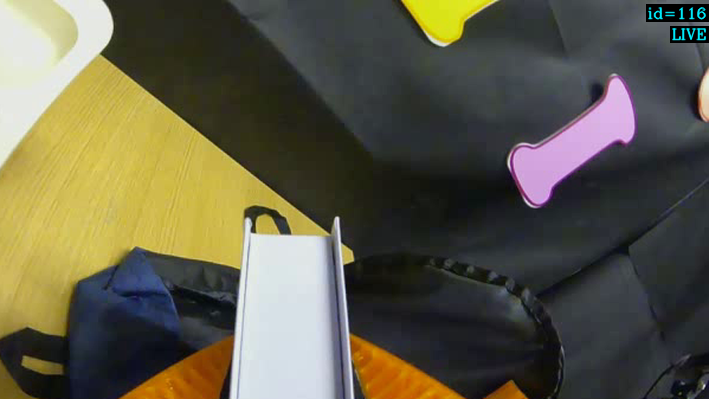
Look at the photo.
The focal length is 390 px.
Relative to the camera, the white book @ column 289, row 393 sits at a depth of 96 millimetres.
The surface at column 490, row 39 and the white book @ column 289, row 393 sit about 533 millimetres from each other.
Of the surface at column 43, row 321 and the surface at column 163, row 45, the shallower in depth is the surface at column 43, row 321.
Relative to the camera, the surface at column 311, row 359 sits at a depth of 106 millimetres.
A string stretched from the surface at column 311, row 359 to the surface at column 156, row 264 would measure 244 millimetres.
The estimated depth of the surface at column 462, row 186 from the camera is 667 millimetres.
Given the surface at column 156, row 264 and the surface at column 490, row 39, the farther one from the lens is the surface at column 490, row 39.
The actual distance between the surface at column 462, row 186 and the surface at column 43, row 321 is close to 645 millimetres.
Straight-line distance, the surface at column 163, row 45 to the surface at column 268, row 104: 170 millimetres.
